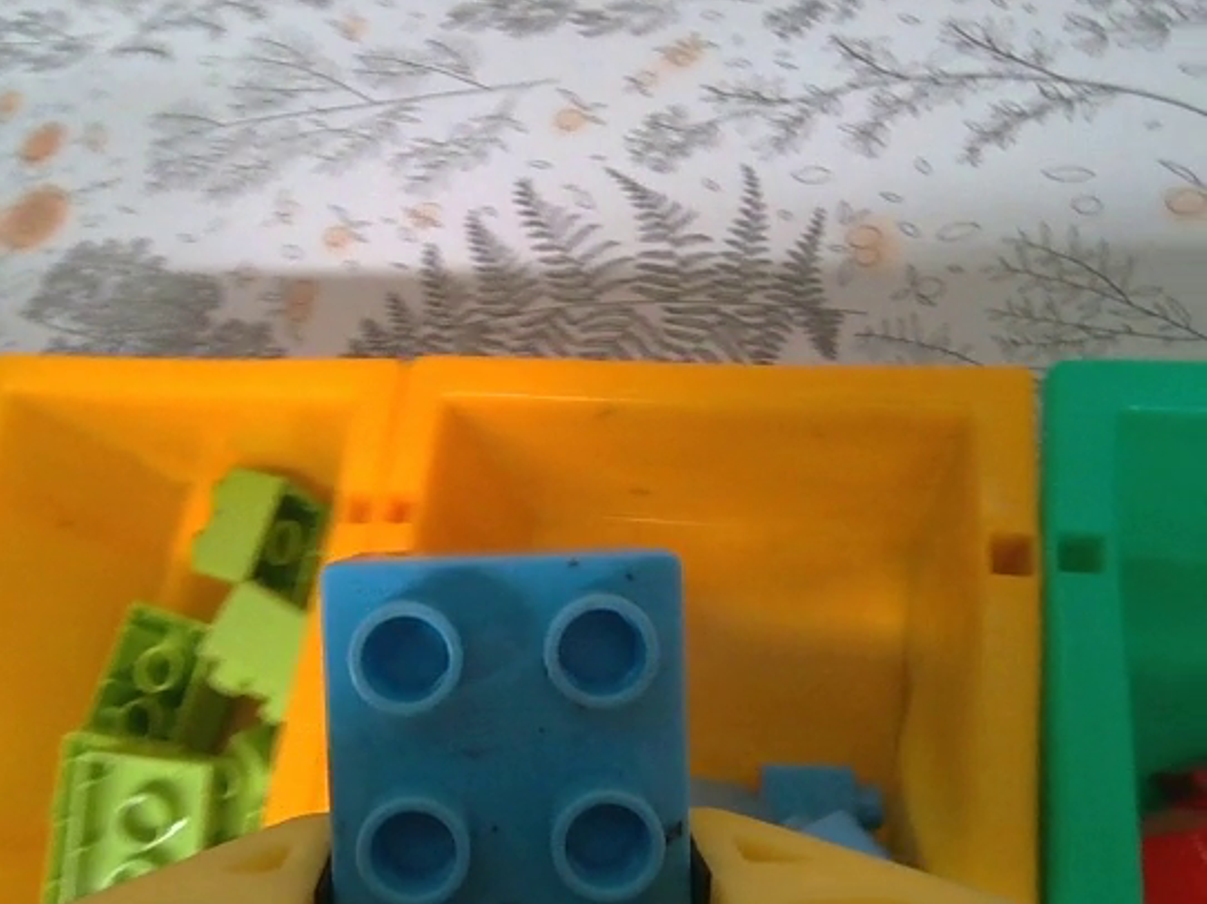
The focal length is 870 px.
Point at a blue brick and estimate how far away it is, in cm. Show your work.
Position in the image: (511, 849)
Opposite edges: (333, 812), (687, 802)
Apparent span = √((687 − 333)² + (812 − 802)²) = 354 px
True span ≈ 3.1 cm
Depth = focal length × true span / apparent span = 870 × 3.1 / 354 = 7.6 cm
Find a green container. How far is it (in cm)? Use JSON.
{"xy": [1125, 421], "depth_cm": 14.5}
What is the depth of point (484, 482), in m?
0.204
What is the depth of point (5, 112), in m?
0.384
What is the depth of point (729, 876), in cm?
7.4
